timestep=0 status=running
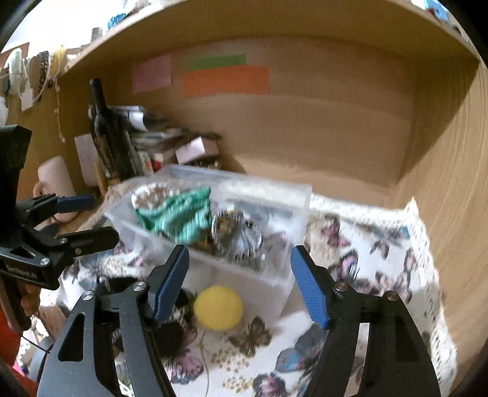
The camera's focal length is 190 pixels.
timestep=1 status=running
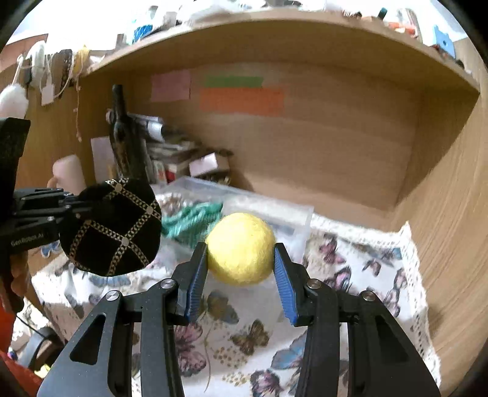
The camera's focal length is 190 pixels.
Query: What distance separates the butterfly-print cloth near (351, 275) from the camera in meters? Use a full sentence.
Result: From where the picture was taken, the butterfly-print cloth near (351, 275) is about 0.240 m away.
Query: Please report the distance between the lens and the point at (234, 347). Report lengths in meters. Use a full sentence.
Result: The distance between the lens and the point at (234, 347) is 0.164 m.
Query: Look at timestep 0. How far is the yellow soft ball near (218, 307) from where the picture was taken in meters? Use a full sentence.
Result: The z-distance from the camera to the yellow soft ball near (218, 307) is 0.154 m.
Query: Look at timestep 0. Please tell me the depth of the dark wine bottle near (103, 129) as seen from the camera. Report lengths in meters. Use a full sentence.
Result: The depth of the dark wine bottle near (103, 129) is 0.288 m.
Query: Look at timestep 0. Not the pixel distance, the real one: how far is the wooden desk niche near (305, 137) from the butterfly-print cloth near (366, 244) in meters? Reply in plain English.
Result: Straight-line distance, the wooden desk niche near (305, 137) to the butterfly-print cloth near (366, 244): 0.241 m.
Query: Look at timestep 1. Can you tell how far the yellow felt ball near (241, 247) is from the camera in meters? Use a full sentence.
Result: From where the picture was taken, the yellow felt ball near (241, 247) is about 0.107 m away.
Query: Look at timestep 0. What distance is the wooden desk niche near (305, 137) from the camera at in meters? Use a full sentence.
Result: The distance between the lens and the wooden desk niche near (305, 137) is 0.359 m.
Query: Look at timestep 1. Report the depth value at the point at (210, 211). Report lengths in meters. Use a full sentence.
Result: Seen from the camera, the point at (210, 211) lies at a depth of 0.271 m.
